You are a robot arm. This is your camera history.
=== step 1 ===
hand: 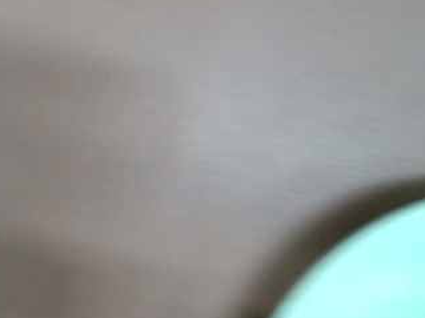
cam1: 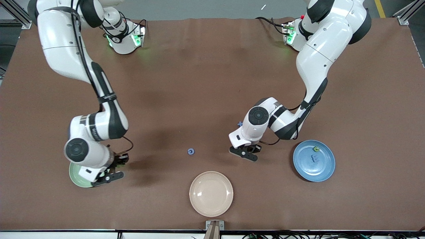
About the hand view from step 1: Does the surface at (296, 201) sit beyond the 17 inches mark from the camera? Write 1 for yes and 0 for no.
0

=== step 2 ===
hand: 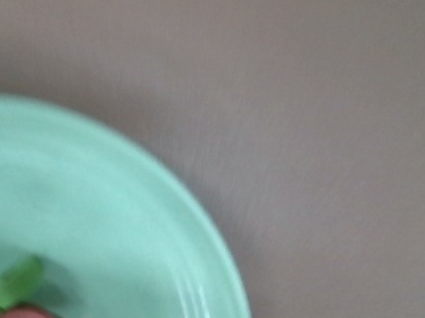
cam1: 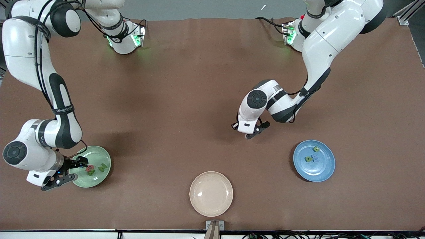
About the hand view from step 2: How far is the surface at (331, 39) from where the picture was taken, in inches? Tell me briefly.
8.7 inches.

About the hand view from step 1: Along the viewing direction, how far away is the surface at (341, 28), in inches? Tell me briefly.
About 8.8 inches from the camera.

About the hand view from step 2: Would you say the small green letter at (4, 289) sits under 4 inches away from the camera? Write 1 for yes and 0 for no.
0

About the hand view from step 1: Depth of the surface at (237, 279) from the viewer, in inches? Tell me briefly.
About 8.8 inches.

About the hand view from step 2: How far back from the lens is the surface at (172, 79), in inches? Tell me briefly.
Around 8.2 inches.

